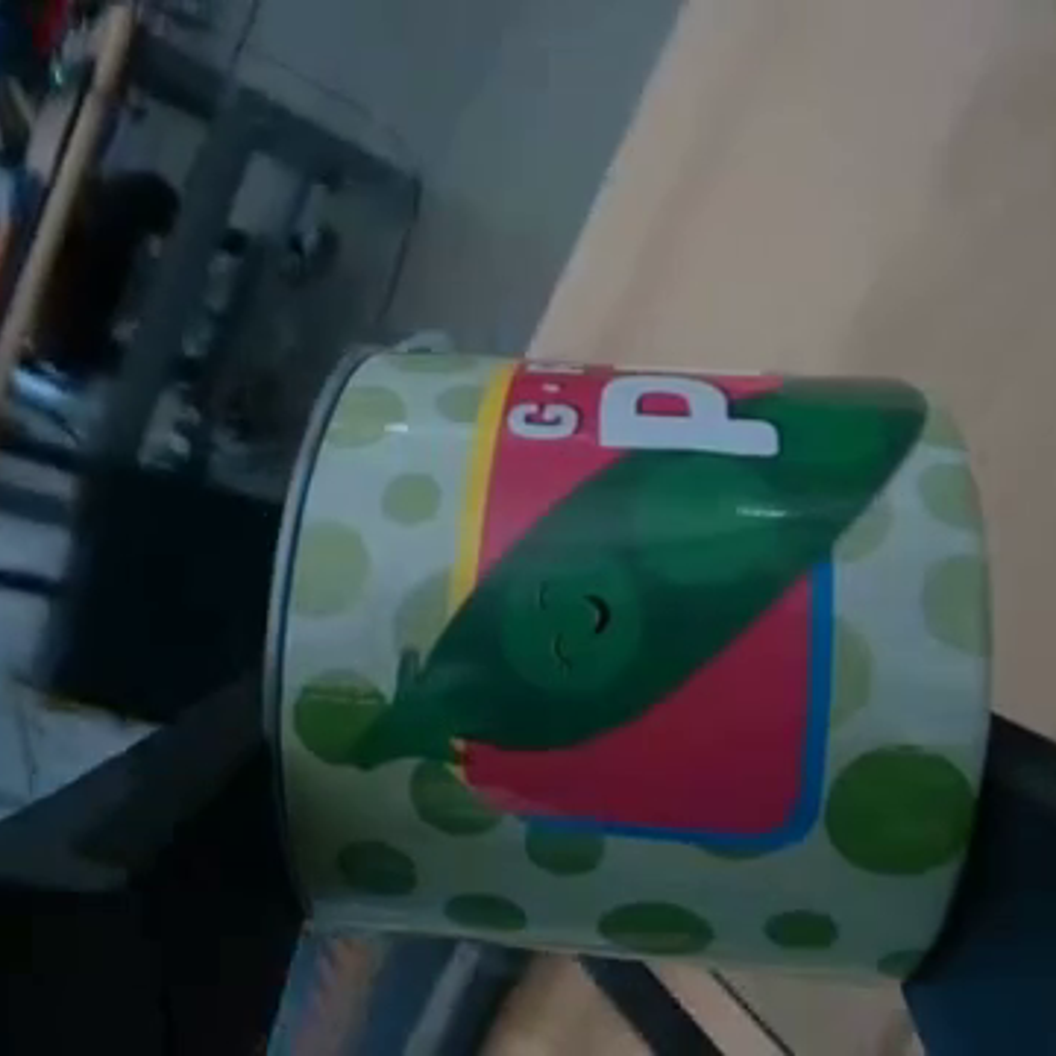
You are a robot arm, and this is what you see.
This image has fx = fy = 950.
the can width estimate = 57 millimetres
depth of the can = 75 millimetres
